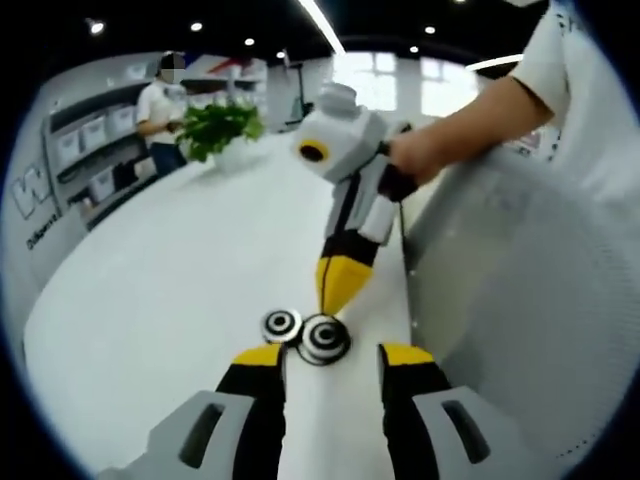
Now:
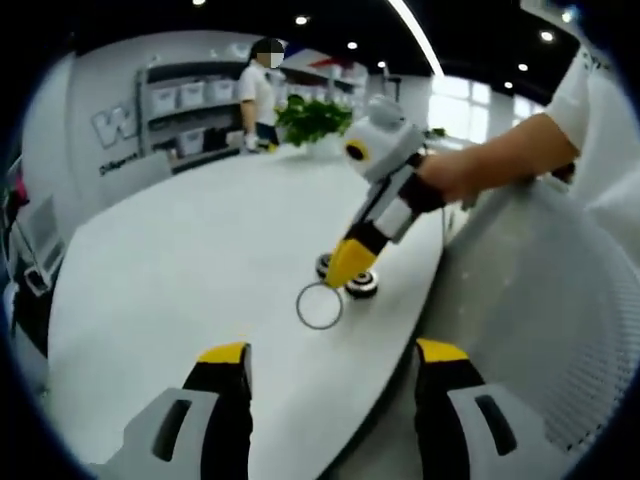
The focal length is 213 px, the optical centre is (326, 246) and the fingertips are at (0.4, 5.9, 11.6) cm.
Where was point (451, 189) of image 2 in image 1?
[423, 172]
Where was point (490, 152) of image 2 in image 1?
[458, 124]
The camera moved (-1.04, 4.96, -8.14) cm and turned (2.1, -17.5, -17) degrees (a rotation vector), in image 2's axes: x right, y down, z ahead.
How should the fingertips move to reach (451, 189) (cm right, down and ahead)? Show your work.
Match in image 1: (423, 172)
Lens distortion: too large to triangulate
Depth by eye ~ 19.8 cm
Right of the camera ~ 13.7 cm
Down from the camera ~ -6.2 cm
From the fingertips = (right, down, depth) - fingertips = (13.7, -6.2, 19.8) - (0.4, 5.9, 11.6) = (13.3, -12.1, 8.2) cm
Would closing now pinch that exact spot? no
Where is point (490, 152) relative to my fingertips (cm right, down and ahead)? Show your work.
Match in image 1: (458, 124)
Lens distortion: noticeable, but triangulation still works here
With the camera's turn undone = (458, 124) rotated by (-2.1, 17.5, 17) degrees = (612, 164)
Shift in x = 612 - 490 = 122 px
Pixels from centre = 612 - 326 = 286 px
Depth = (focal length * move right - pixels from centre * move ahead) / shift = (213 * (-1.04) - 286 * (-8.14)) / 122 = (-221.52 - (-2328.04)) / 122 = 2106.52 / 122 = 17.3 cm
Right of the camera ~ 18.9 cm
Down from the camera ~ -10.8 cm
From the fingertips = (right, down, depth) - fingertips = (18.9, -10.8, 17.3) - (0.4, 5.9, 11.6) = (18.5, -16.7, 5.7) cm
Would closing now pinch that exact spot? no
